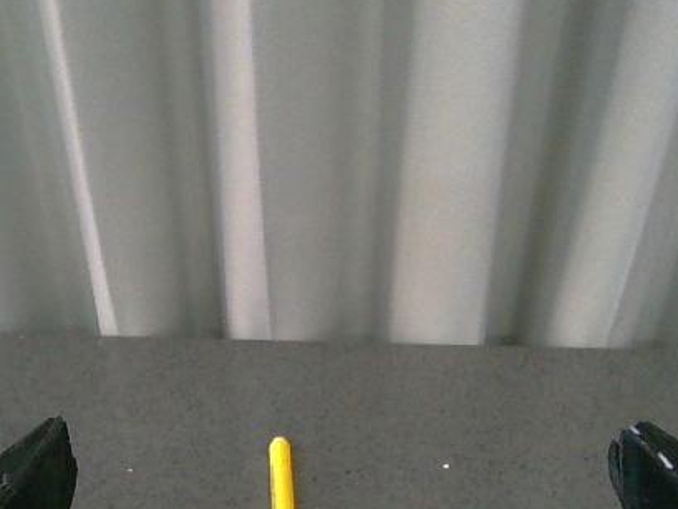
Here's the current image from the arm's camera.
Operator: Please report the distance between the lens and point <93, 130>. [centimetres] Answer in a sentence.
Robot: The depth of point <93, 130> is 54.7 cm.
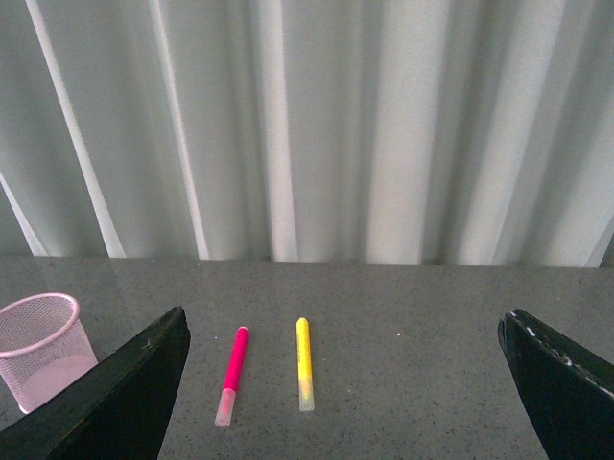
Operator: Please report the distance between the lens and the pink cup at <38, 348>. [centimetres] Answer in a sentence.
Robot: The depth of the pink cup at <38, 348> is 35.2 cm.
